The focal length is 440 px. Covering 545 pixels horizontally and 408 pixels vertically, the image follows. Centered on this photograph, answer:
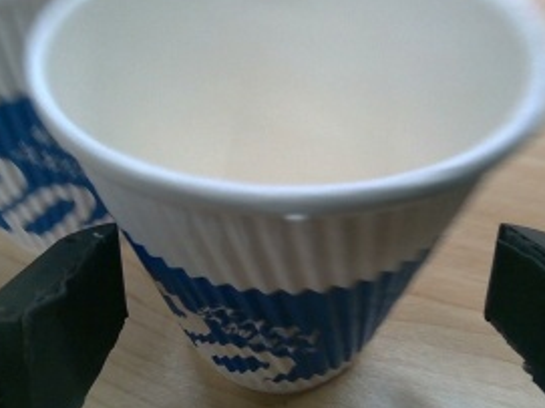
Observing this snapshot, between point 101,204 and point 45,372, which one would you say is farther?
point 101,204

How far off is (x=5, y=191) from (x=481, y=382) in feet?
0.47

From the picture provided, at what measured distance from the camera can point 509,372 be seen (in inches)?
4.93

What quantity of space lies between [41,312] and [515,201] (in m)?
0.17

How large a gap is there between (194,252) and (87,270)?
1.00 inches

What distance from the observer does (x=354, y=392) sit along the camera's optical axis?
12.1 cm

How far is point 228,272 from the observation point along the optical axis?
65mm

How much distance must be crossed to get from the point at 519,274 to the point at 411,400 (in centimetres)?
5.8

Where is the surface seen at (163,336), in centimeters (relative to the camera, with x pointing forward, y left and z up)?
(13.3, 3.3, -4.1)

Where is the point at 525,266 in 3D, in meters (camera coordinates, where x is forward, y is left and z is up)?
(0.079, -0.046, -0.011)

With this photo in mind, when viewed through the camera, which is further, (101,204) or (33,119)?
(101,204)

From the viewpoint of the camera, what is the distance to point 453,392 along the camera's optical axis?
4.78 inches

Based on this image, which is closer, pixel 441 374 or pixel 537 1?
pixel 441 374

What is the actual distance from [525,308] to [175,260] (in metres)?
0.06

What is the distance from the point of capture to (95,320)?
0.07m

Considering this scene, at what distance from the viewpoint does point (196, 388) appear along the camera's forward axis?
4.81 inches

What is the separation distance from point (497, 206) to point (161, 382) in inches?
5.35

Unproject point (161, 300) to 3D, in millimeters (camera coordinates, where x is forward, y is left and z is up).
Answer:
(141, 36, -31)

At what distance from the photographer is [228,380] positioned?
12.4 centimetres

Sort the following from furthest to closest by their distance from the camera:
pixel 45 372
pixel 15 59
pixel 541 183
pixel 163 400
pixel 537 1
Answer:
pixel 537 1 > pixel 541 183 > pixel 163 400 > pixel 15 59 > pixel 45 372

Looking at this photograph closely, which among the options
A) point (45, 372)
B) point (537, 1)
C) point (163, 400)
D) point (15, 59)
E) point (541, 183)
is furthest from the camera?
point (537, 1)

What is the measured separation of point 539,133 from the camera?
196 millimetres

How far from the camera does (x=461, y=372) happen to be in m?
0.12
